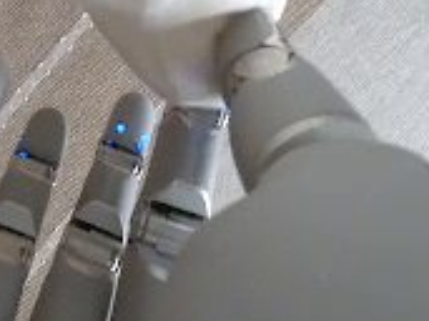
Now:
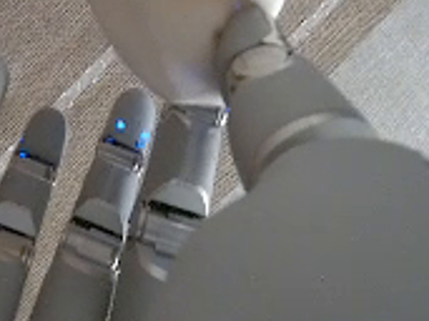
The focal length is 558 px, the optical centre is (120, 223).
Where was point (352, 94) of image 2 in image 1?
out of view
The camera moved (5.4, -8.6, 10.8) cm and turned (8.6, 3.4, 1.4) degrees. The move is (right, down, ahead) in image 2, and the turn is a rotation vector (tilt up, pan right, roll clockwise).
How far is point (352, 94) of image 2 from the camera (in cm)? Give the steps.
Match in image 1: out of view, so can't triangulate
Estimated depth: about 57.9 cm
